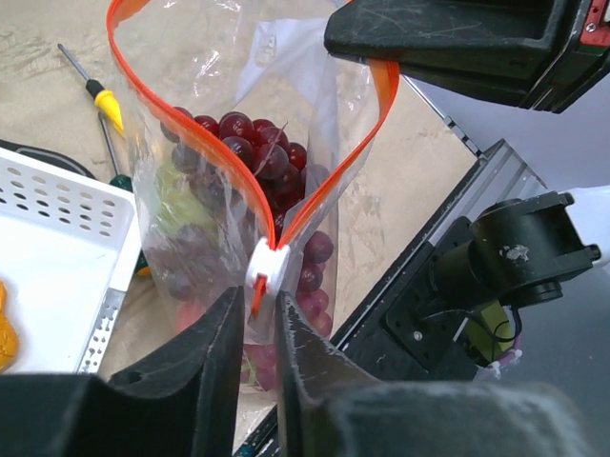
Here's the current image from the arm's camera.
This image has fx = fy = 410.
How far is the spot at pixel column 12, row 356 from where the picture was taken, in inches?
10.0 inches.
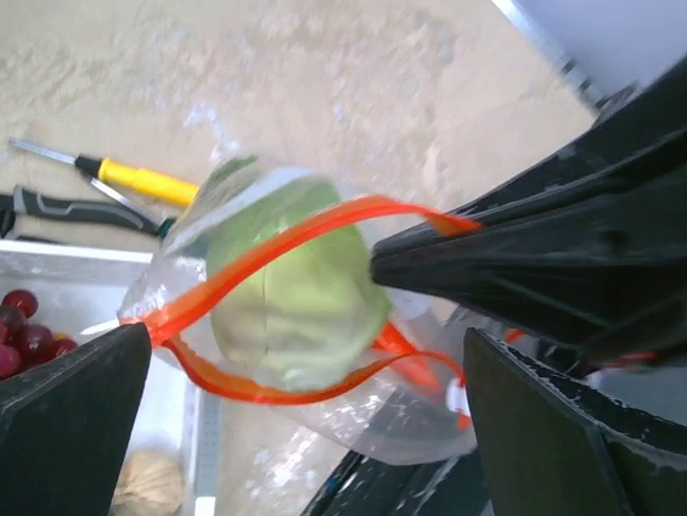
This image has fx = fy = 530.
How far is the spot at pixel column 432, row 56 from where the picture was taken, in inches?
21.3 inches.
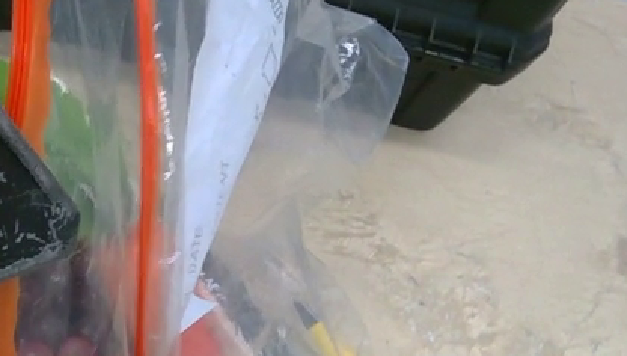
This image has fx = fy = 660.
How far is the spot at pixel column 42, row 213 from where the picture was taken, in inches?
5.3 inches.
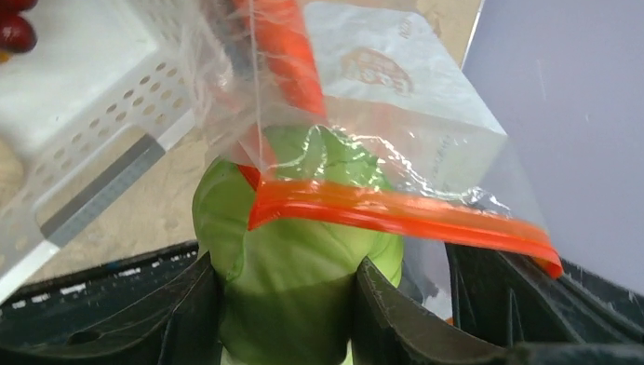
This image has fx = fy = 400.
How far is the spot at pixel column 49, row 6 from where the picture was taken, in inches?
9.3 inches.
